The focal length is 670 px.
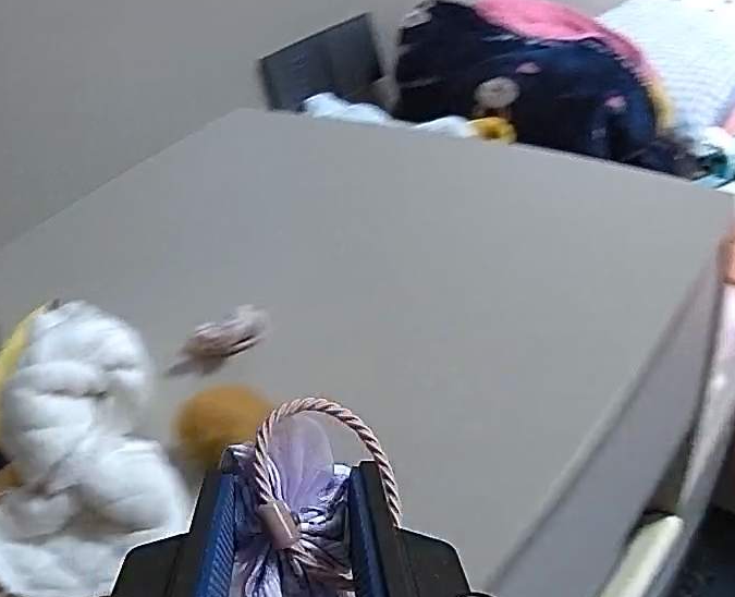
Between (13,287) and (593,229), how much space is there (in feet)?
1.35

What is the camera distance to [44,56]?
20.09 inches

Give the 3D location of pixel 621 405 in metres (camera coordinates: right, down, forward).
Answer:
(0.108, 0.044, 0.268)

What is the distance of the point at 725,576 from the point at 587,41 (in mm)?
803

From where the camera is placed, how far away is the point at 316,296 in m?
0.37

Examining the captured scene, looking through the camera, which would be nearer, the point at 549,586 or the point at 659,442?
the point at 549,586

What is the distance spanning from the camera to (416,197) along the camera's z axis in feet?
1.45

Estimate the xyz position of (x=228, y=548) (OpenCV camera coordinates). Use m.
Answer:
(-0.022, 0.041, 0.104)

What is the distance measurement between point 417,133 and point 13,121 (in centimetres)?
34.6

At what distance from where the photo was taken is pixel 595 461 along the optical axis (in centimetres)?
26.1

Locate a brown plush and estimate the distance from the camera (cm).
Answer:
(221, 418), 26.3 cm

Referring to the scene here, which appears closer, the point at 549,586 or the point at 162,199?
the point at 549,586

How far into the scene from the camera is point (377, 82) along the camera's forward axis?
80.7 cm

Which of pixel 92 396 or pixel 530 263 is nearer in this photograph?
pixel 92 396

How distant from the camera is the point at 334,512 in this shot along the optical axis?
4.48 inches

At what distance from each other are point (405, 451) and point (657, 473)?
0.24m

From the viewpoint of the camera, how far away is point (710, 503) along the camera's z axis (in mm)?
853

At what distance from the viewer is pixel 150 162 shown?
605 mm
